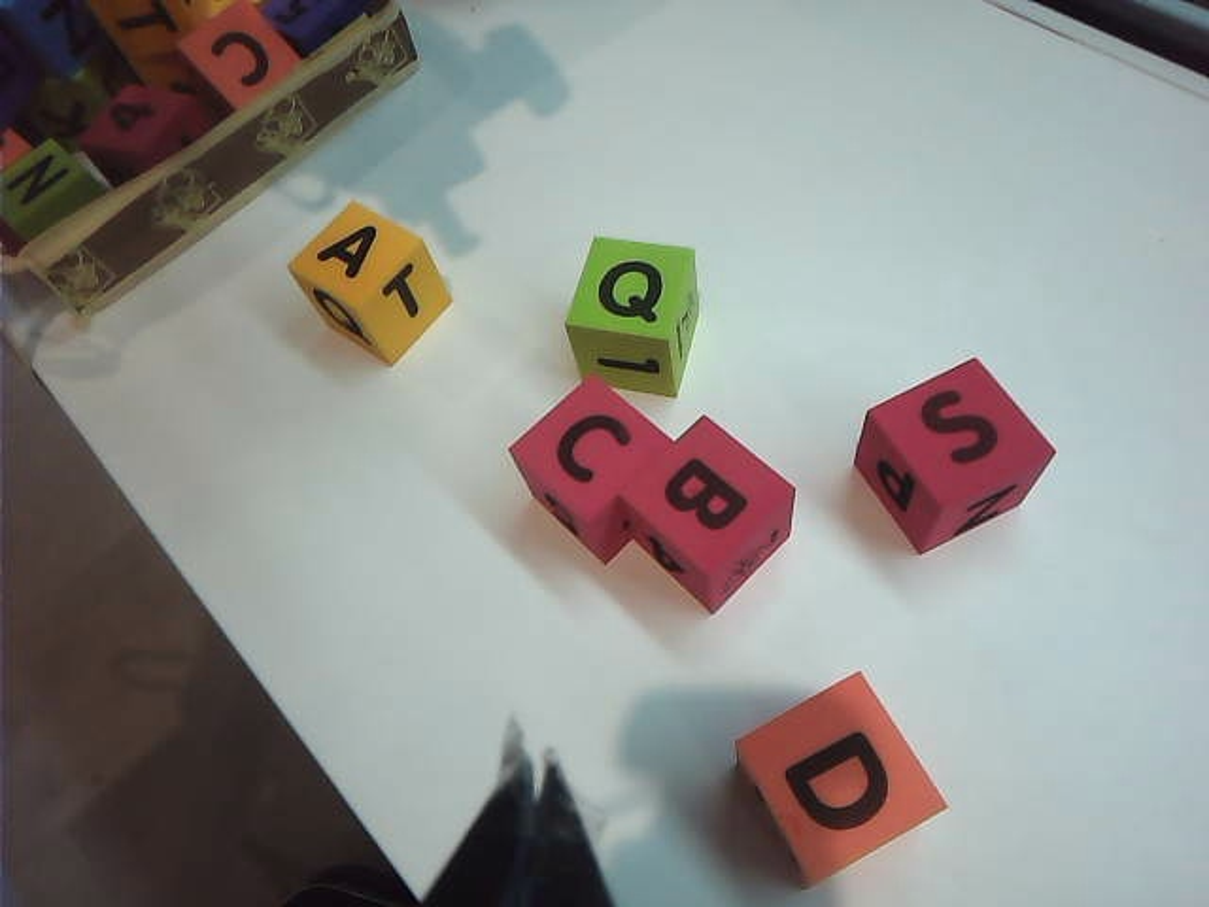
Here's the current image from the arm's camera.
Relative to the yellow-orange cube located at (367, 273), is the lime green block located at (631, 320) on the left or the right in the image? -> right
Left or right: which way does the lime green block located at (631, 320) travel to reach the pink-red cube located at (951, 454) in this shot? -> right
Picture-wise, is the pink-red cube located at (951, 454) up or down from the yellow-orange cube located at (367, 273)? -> down
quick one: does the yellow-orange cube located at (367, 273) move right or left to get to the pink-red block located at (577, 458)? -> right
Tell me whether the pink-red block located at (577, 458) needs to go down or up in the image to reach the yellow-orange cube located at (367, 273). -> up
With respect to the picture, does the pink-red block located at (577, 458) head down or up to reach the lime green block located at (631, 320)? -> up
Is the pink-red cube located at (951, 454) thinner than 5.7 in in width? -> Yes.
